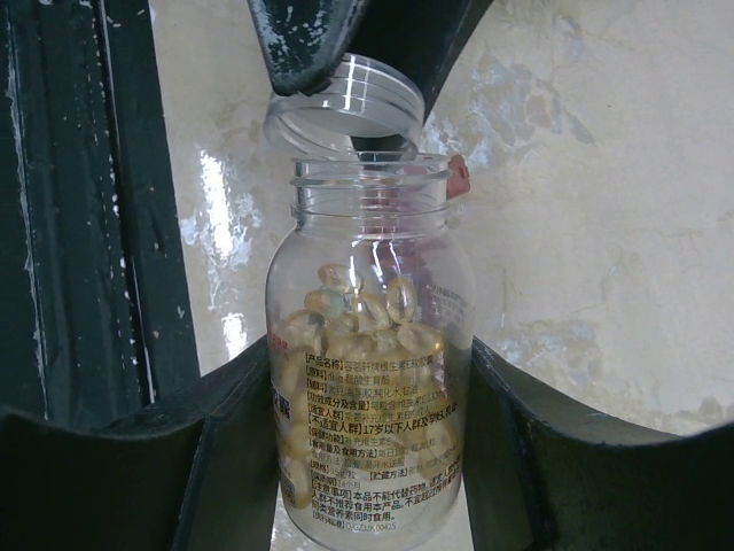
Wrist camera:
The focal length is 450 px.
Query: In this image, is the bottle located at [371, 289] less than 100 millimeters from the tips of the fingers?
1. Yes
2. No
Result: 1.
